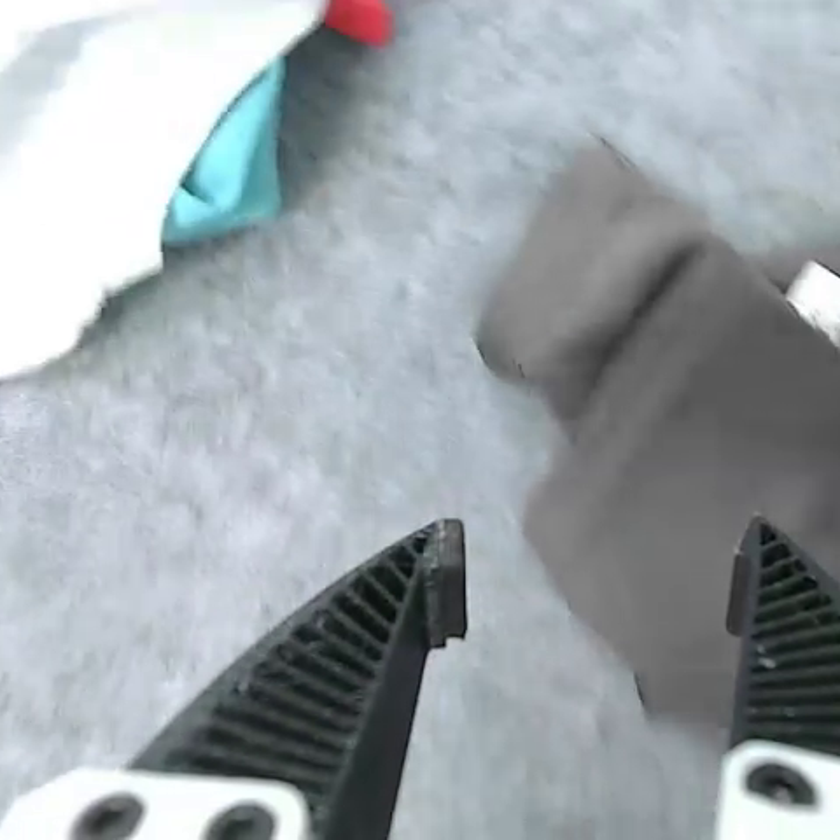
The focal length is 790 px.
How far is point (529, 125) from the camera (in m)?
0.213
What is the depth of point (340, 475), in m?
0.226
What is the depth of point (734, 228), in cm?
22.0
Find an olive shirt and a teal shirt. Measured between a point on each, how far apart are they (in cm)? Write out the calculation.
Olive shirt: pixel (784, 420), depth ~ 22.8 cm
Teal shirt: pixel (224, 167), depth ~ 18.3 cm
Difference across the image ~ 15.6 cm
Depth difference = 22.8 - 18.3 = 4.5 cm
Distance = sqrt(difference across the image**2 + depth difference**2) = sqrt(15.6**2 + 4.5**2) = 16.2 cm
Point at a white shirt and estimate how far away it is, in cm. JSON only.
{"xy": [84, 140], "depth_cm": 17.7}
